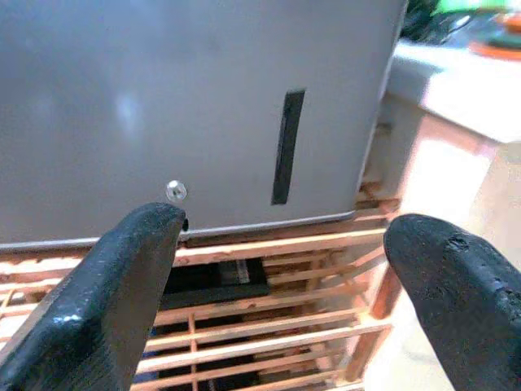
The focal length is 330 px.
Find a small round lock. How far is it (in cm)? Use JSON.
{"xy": [176, 191], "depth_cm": 31.7}
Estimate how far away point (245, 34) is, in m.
0.264
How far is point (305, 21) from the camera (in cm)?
27.0
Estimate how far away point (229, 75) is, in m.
0.277
